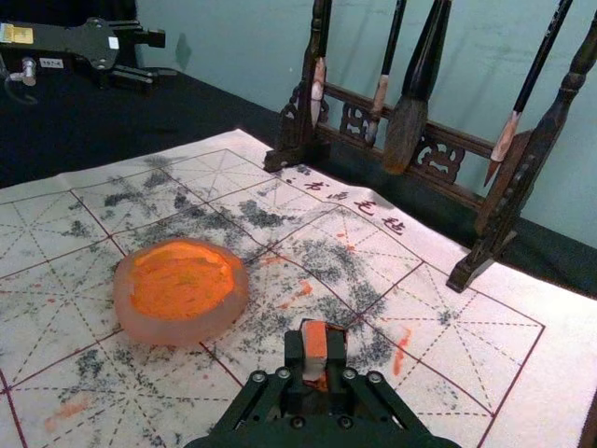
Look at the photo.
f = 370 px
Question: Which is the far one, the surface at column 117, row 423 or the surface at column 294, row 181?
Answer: surface at column 294, row 181

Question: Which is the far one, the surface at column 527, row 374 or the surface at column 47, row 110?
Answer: surface at column 47, row 110

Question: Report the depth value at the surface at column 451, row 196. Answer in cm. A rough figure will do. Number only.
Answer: 33

